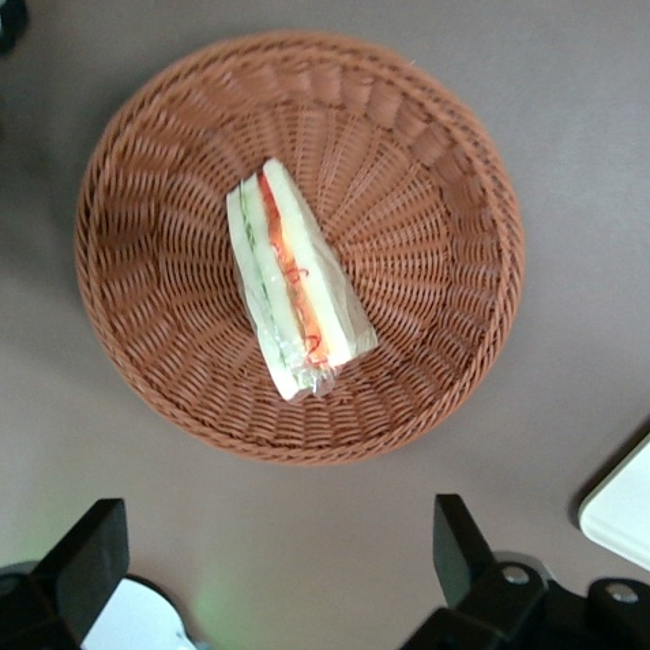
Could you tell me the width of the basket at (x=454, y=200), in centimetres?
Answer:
29.1 centimetres.
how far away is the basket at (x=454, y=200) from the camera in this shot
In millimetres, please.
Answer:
360 millimetres.
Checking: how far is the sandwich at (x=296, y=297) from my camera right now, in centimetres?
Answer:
30.8 centimetres.
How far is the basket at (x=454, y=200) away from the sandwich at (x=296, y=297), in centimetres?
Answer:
13.4 centimetres.
